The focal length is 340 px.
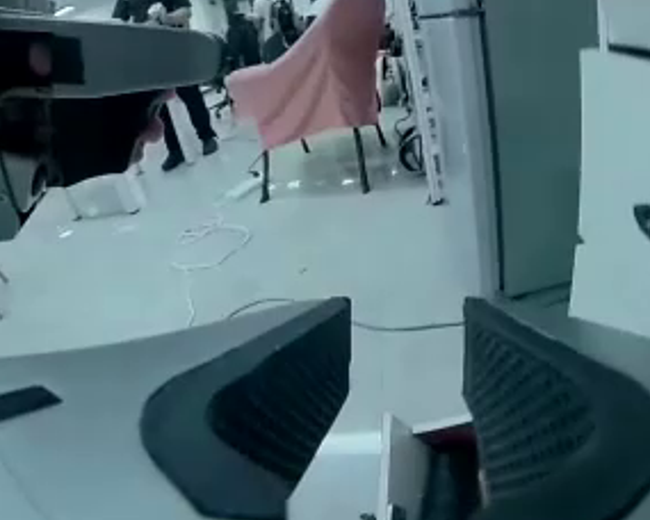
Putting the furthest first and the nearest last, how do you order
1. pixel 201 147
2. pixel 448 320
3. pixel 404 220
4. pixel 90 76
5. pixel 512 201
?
1. pixel 201 147
2. pixel 404 220
3. pixel 448 320
4. pixel 512 201
5. pixel 90 76

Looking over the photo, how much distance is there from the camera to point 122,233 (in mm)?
1778

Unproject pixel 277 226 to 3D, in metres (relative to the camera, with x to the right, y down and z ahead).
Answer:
(-0.198, -0.131, 1.456)

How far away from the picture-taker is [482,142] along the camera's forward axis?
543 mm

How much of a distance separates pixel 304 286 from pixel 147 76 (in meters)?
0.995

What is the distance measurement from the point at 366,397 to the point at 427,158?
83.4 cm

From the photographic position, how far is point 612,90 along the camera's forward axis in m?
0.150

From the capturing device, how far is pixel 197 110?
2.420 m

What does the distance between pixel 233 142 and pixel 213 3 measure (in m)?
2.543

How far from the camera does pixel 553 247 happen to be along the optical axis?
2.246 ft

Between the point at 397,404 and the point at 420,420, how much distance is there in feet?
0.193

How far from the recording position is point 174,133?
2406mm

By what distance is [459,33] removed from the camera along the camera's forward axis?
0.427 metres

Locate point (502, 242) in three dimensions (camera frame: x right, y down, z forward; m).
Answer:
(0.379, -0.019, 0.692)

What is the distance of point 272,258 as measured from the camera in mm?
1276

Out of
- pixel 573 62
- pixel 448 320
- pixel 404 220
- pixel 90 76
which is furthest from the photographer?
pixel 404 220

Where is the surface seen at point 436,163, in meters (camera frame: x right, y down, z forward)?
(0.406, -0.340, 1.178)

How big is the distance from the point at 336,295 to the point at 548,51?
0.838 meters

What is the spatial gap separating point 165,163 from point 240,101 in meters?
1.346

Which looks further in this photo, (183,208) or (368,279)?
(183,208)

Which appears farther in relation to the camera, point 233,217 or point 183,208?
point 183,208

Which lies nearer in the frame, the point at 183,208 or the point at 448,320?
the point at 448,320

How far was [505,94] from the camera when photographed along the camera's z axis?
0.484 metres
